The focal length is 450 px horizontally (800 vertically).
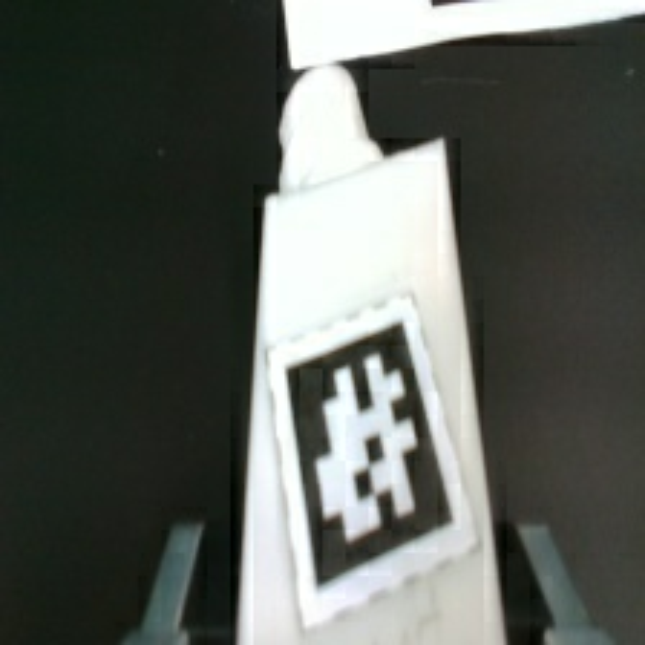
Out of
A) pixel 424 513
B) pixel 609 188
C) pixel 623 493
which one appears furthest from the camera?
pixel 609 188

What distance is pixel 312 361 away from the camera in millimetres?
63

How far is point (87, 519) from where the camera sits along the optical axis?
99 mm

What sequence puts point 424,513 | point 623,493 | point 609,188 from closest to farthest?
point 424,513 < point 623,493 < point 609,188

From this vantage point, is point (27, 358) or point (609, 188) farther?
point (609, 188)

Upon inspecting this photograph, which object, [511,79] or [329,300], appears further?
[511,79]

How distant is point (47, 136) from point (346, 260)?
108mm

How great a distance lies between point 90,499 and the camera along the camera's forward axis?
0.100 m

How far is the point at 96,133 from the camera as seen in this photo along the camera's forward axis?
13.8cm

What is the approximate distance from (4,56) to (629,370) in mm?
193

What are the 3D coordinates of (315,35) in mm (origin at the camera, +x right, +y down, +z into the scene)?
(-4, -54, 156)

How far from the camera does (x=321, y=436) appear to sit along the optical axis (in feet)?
0.200

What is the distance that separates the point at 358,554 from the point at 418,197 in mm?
36

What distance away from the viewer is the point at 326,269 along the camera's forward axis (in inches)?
3.04

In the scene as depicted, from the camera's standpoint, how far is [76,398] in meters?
0.108

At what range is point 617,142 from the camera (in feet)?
0.467

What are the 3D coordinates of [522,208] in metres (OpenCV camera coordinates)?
(0.056, -0.018, 0.132)

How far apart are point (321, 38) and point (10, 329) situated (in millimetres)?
104

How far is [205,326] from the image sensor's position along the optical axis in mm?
116

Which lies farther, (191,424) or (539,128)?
(539,128)

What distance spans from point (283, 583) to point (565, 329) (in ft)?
0.303

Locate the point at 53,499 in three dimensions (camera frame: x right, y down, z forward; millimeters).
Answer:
(-60, 22, 100)

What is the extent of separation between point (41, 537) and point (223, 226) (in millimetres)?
60
